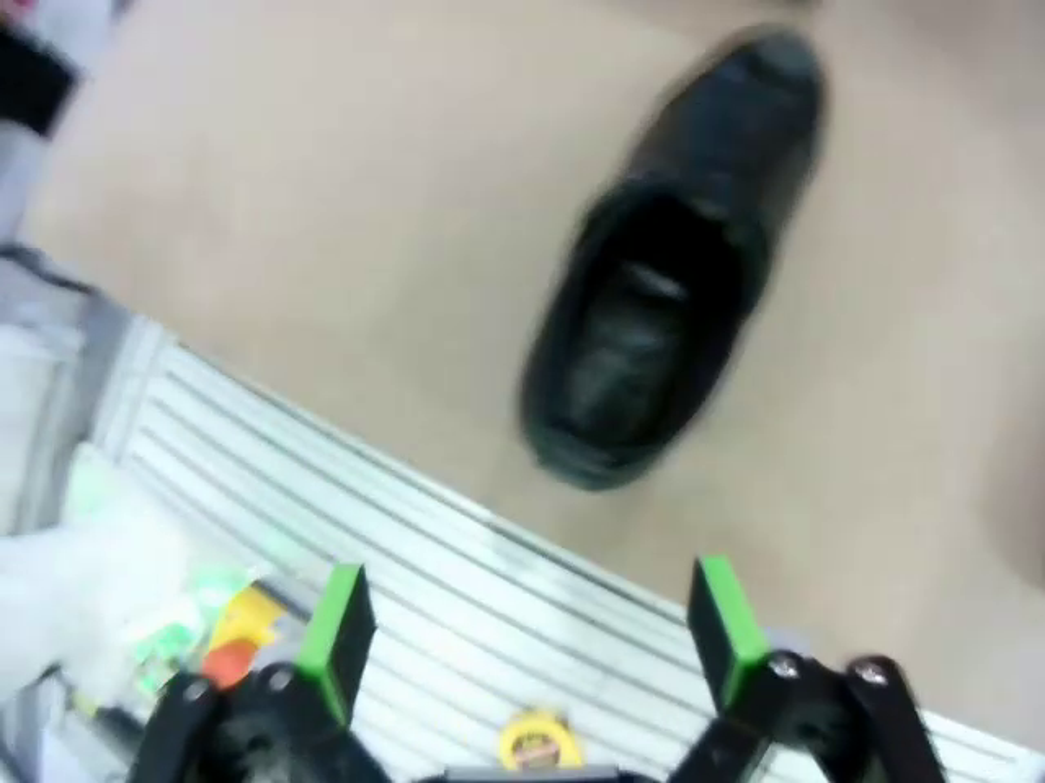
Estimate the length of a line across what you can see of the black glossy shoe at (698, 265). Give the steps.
Physical span ≈ 7.3 cm
Edges: (589, 210), (760, 296)
Apparent span = √((760 − 589)² + (296 − 210)²) = 191 px
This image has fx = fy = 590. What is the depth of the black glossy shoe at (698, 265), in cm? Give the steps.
Depth = focal length × physical span ÷ apparent span = 590 × 7.3 ÷ 191 = 22.5 cm
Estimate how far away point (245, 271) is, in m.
0.32
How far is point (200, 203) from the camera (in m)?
0.33
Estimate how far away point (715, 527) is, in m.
0.29
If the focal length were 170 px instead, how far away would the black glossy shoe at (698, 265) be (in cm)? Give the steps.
Depth = focal length × physical span ÷ apparent span = 170 × 7.3 ÷ 191 = 6.5 cm
